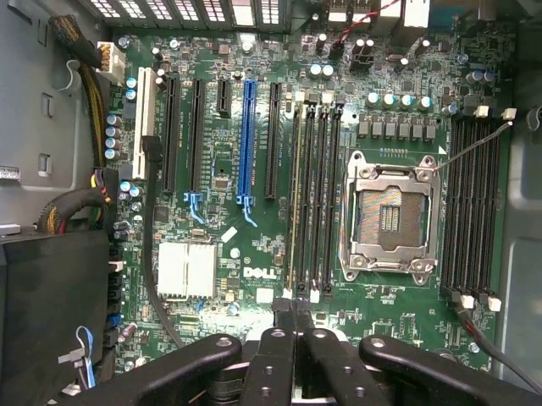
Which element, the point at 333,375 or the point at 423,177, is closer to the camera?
the point at 333,375

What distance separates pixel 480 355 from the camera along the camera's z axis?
26.6 cm

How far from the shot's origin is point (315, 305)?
0.882ft

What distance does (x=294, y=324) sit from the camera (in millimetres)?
126

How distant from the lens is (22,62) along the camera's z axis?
191mm

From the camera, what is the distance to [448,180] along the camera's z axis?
26.4cm

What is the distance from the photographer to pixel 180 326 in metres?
0.271

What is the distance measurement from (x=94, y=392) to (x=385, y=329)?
0.241 meters

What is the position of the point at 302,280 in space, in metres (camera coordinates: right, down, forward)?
(0.026, 0.058, 0.265)

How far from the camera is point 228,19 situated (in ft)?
0.826

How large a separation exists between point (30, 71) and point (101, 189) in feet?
0.263

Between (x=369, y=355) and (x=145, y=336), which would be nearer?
(x=369, y=355)

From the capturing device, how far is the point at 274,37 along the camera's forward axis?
267 millimetres

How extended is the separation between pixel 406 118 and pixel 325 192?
88 millimetres

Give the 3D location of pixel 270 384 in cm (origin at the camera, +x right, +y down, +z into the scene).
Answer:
(0.0, 4.2, 7.8)

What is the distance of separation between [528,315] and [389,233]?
0.111m
